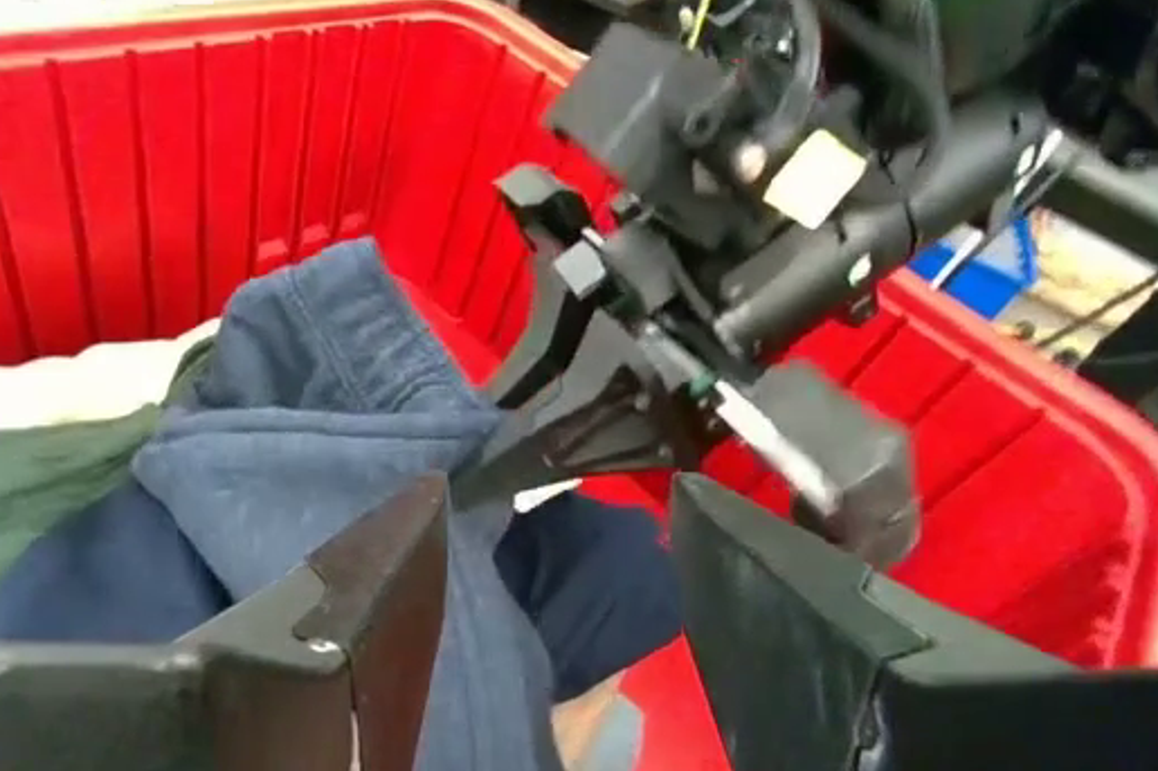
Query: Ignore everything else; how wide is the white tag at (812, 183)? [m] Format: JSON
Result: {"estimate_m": 0.02}
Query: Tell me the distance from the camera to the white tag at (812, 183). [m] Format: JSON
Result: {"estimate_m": 0.18}
